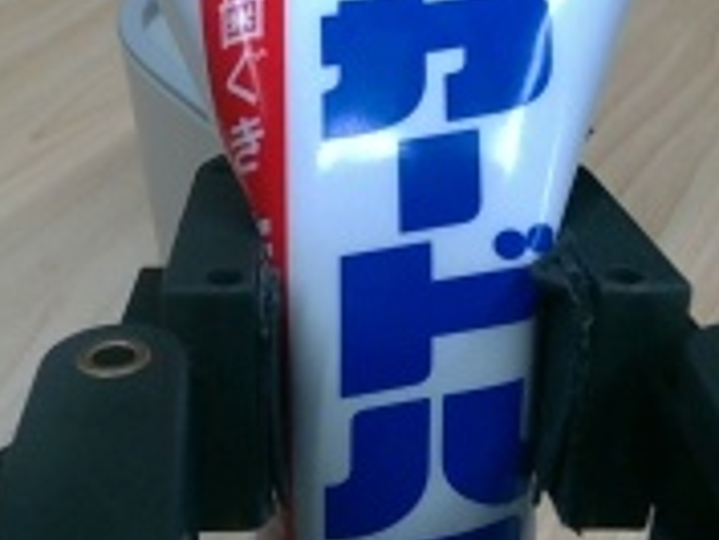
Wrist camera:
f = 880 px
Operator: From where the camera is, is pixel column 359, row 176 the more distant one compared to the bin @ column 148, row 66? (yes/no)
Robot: No.
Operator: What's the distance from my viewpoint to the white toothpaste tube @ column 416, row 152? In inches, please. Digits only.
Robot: 3.3
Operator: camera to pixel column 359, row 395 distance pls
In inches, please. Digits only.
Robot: 3.5
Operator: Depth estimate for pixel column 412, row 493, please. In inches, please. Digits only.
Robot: 3.6
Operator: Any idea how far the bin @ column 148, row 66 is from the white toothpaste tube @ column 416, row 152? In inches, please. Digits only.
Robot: 5.3
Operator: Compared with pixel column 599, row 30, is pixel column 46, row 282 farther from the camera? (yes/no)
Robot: Yes.
